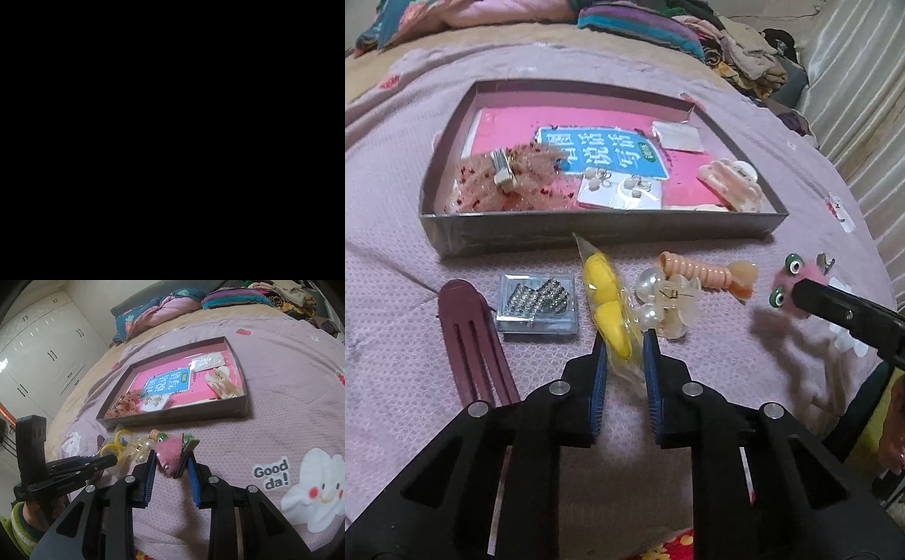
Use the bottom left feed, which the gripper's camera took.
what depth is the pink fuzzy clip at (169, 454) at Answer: 11.4 centimetres or so.
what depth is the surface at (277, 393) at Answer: 15.5 centimetres or so.
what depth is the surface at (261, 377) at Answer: 18.6 centimetres or so.
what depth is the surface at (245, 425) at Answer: 15.8 centimetres or so.
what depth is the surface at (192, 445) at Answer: 10.5 centimetres or so.
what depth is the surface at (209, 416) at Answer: 18.4 centimetres or so.
